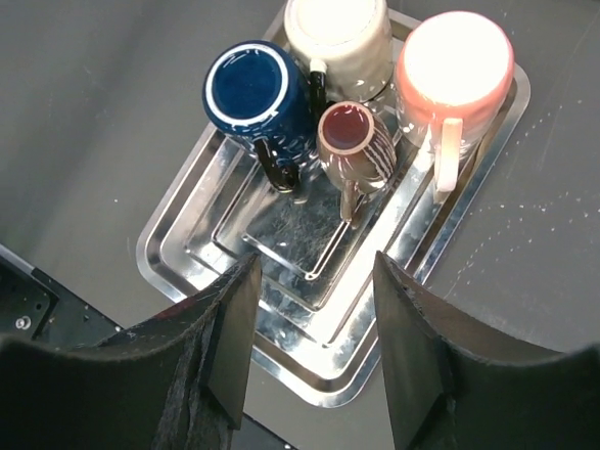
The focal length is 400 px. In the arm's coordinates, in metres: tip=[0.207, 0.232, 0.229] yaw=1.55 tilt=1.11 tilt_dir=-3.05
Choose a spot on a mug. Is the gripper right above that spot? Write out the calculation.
Mug: at (455, 61)
Where the gripper would land: (371, 283)
Offset right in the image ≈ 0.072 m
Offset up in the image ≈ 0.151 m
Image right, in the arm's axes = (cos(yaw), sin(yaw)) = (cos(1.55), sin(1.55)) = (0.021, 1.000)
Image up, in the arm's axes = (-sin(yaw), cos(yaw)) = (-1.000, 0.021)
Move = offset right · image right + offset up · image up = 0.072 · (0.021, 1.000) + 0.151 · (-1.000, 0.021) = (-0.149, 0.075) m
New position = tip + move = (0.207, 0.232) + (-0.149, 0.075) = (0.058, 0.307) m
Length of the move = √((-0.149)² + 0.075²) = 0.167 m
Lined up (within 0.02 m)? 0.167 ≥ 0.02, so no
